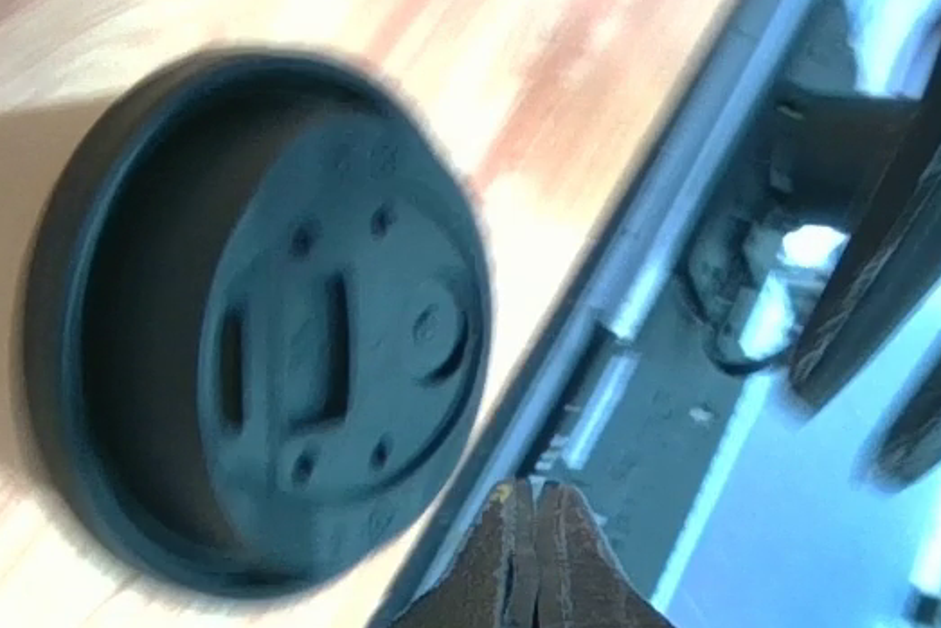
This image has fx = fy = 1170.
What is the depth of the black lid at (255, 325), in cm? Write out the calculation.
Real size ≈ 8.0 cm
Endpoints: (230, 594), (281, 52)
Size in the image = sqrt((281 - 230)^2 + (594 - 52)^2) = 544 px
Distance from the camera = focal length * real size / size in the image = 1170 * 8.0 / 544 = 17.2 cm
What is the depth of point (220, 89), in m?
0.166
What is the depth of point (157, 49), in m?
0.266
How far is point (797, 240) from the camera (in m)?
0.558
